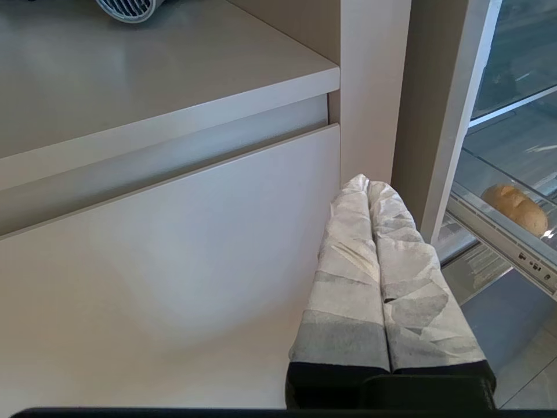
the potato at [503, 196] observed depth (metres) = 0.512
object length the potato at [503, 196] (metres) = 0.089
